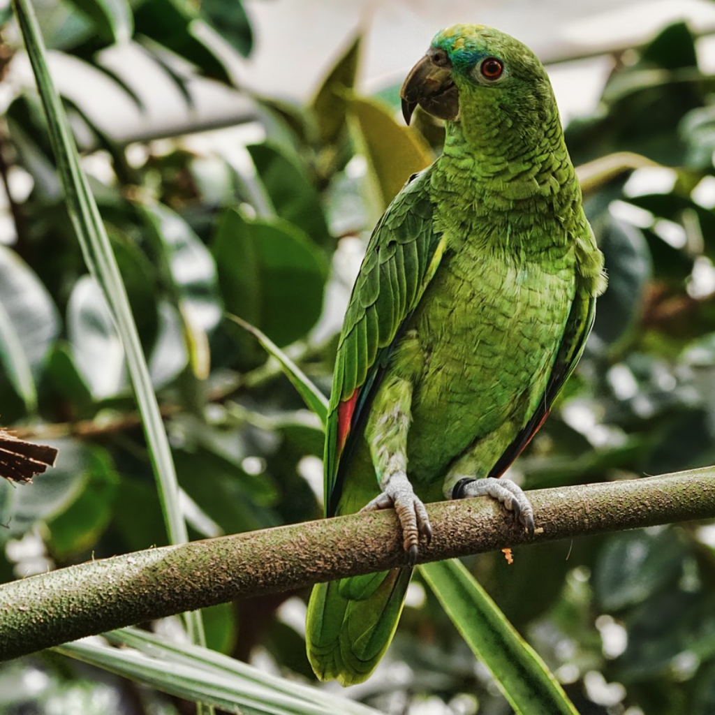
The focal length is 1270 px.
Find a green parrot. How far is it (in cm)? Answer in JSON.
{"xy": [456, 325], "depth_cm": 64.0}
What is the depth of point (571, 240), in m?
0.62
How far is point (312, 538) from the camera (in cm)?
49.1
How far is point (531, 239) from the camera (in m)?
0.61
